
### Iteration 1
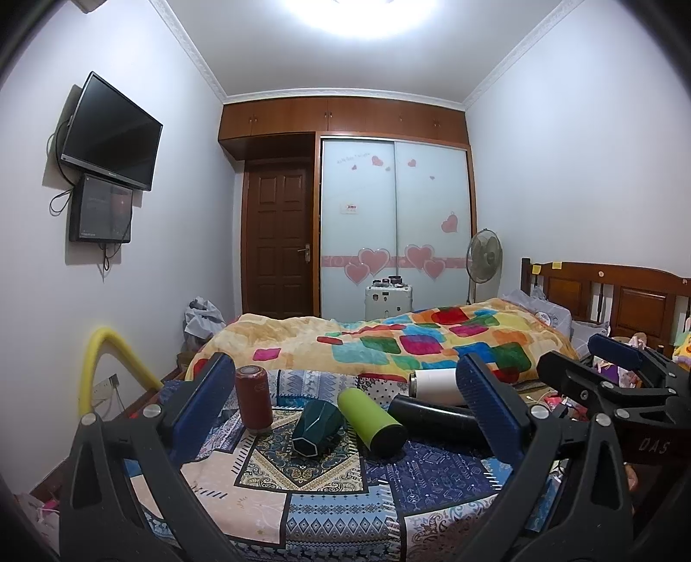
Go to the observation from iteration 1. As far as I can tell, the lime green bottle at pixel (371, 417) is 38.0 cm from the camera.
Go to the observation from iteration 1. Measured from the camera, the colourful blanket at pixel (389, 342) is 96.9 cm away.

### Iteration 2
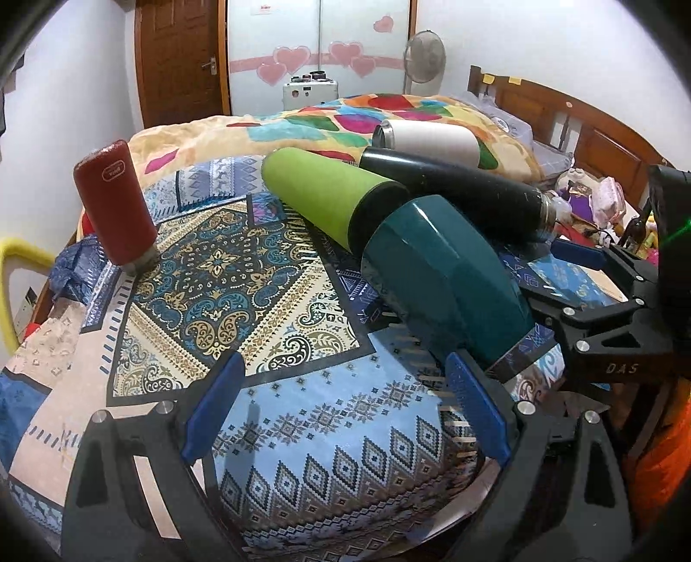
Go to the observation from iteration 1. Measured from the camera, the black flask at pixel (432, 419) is 37.5 cm away.

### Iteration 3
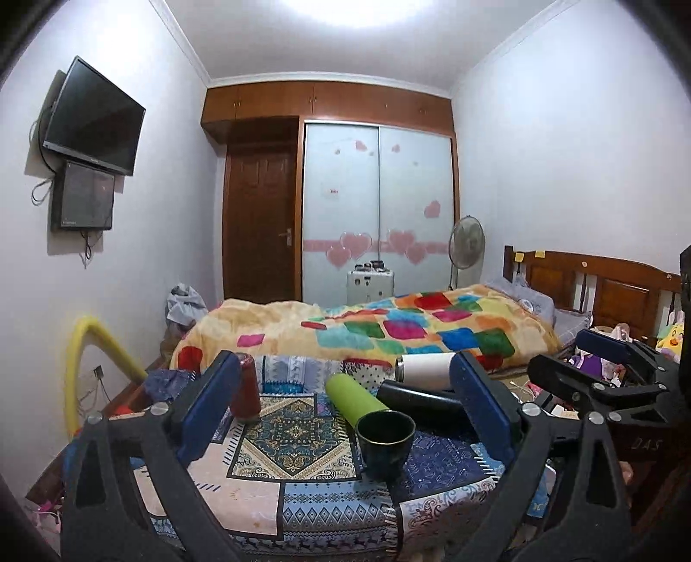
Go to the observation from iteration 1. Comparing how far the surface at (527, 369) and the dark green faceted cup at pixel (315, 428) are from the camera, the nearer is the dark green faceted cup at pixel (315, 428).
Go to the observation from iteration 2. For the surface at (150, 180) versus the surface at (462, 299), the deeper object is the surface at (150, 180).
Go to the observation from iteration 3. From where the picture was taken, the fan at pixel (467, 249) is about 191.2 cm away.
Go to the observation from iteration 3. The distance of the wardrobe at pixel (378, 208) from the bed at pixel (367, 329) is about 161.0 cm.
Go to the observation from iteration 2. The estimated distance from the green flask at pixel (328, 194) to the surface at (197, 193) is 35.4 cm.
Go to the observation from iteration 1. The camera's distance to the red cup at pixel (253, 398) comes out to 38.9 cm.
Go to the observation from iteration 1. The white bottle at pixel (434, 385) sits 46.8 cm from the camera.
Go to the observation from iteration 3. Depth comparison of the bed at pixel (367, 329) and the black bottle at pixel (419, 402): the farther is the bed.
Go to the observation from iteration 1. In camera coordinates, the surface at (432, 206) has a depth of 233.2 cm.
